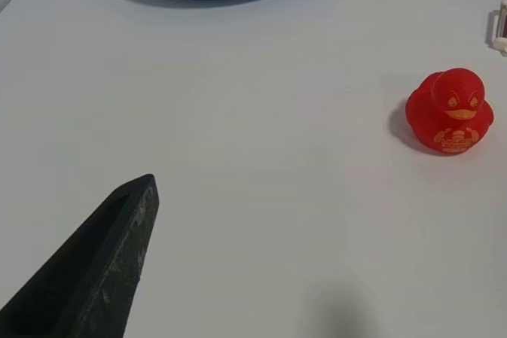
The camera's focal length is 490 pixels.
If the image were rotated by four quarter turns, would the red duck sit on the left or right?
Right

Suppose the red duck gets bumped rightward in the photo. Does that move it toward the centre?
No

